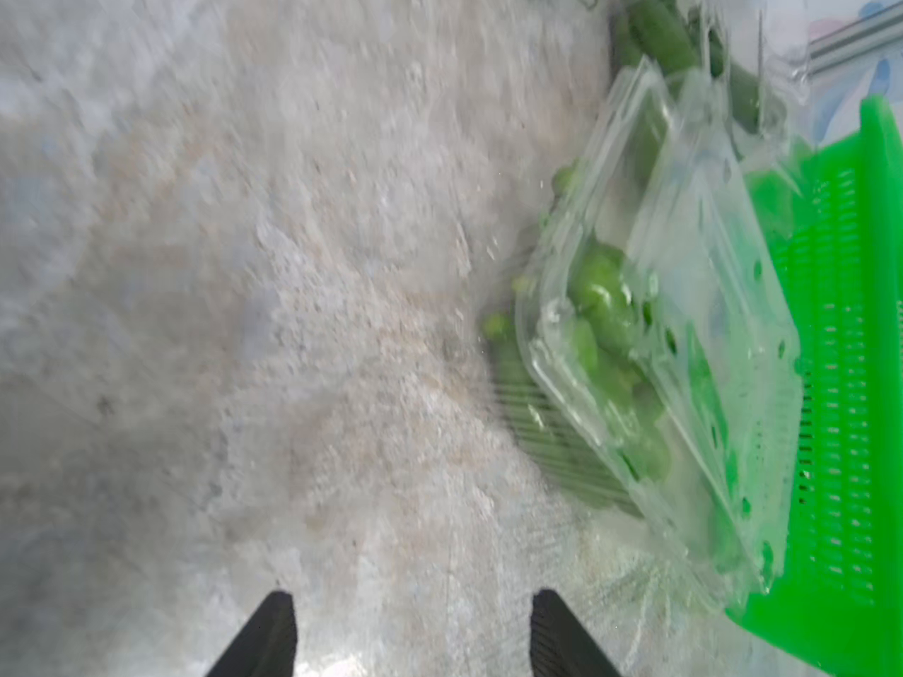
If the hand keeps moving straight where it points, how far until the fingertips are level with the green perforated basket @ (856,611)? Tell me briefly.

About 10.1 centimeters, forward only.

How far do you have to raise or lower the gripper, in its own frame, to point straight at the green perforated basket? Tell me briefly.

Approximately 14.8 centimeters down.

Left or right of the claw is the green perforated basket? Tell me briefly.

Pretty sure it's right.

